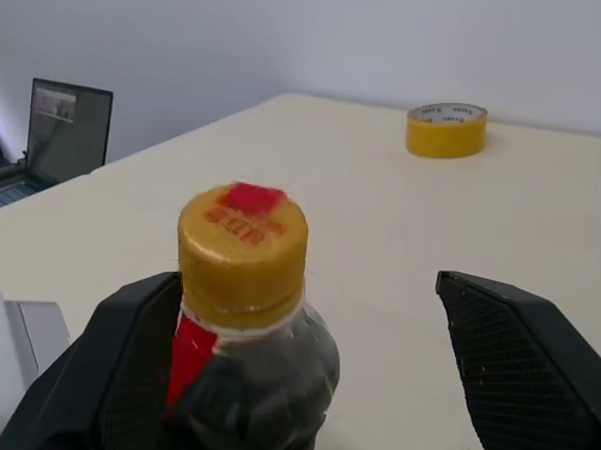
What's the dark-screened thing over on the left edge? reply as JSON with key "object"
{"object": "laptop"}
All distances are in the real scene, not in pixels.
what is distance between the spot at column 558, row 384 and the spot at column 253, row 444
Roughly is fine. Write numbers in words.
Six centimetres.
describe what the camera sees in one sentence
A bottle with a yellow-orange cap stands near two black gripper fingers over a pale tabletop, with a roll of yellow tape further back and an open laptop at the left.
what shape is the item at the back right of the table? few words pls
a short ring
